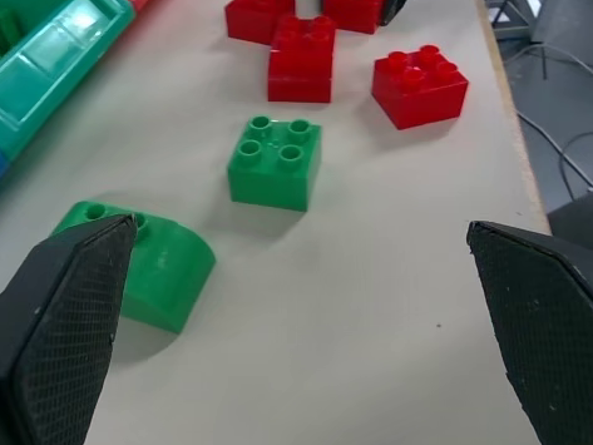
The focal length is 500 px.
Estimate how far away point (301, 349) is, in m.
0.161
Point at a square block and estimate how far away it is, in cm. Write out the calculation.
Position in the image: (275, 163)
Edges: (268, 206), (280, 121)
Size in pixels = √((280 − 268)² + (206 − 121)²) = 86 px
True size ≈ 3.6 cm
Depth = focal length × true size ÷ size in pixels = 500 × 3.6 ÷ 86 = 20.9 cm
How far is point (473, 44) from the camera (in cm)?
27.5
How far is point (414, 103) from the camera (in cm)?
22.3
